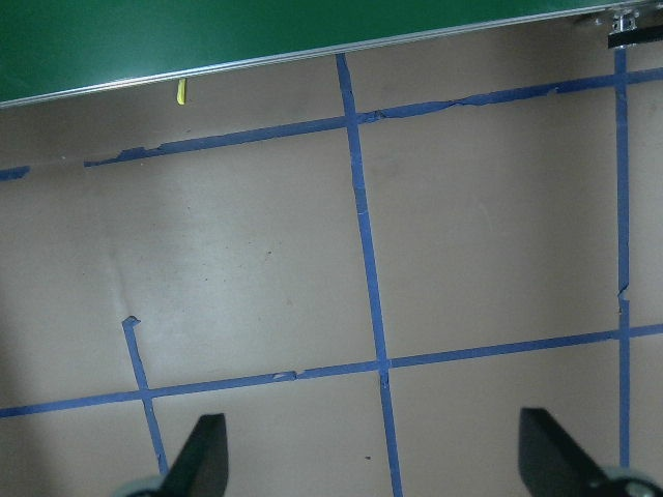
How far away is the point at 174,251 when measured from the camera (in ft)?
1.52

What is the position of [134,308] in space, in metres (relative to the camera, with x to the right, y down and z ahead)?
(-0.202, 0.060, 0.479)

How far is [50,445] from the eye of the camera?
51.6 cm

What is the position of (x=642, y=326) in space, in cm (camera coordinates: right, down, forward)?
(30.5, 7.8, 47.5)

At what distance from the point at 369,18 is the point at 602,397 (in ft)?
1.42

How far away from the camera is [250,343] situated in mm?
486

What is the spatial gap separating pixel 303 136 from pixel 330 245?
0.11 meters

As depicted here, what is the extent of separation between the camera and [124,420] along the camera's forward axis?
508 millimetres

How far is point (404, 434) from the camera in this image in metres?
0.51

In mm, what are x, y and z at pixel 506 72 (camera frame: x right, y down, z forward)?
(151, -155, 424)

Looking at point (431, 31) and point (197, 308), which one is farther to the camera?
point (197, 308)

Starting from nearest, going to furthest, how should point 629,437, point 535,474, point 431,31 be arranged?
1. point 535,474
2. point 431,31
3. point 629,437

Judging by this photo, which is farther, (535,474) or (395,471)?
(395,471)

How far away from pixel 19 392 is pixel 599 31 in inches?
26.15

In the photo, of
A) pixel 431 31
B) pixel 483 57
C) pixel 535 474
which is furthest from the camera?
pixel 483 57

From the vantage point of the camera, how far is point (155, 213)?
45.7cm

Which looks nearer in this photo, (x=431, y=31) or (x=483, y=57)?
(x=431, y=31)

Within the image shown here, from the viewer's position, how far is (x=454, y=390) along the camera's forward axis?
494mm

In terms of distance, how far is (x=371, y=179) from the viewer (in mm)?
447

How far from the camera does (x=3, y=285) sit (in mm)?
476

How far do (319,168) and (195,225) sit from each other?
13.1cm

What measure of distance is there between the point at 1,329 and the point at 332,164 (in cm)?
37.6

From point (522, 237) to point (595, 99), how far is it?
0.14 meters
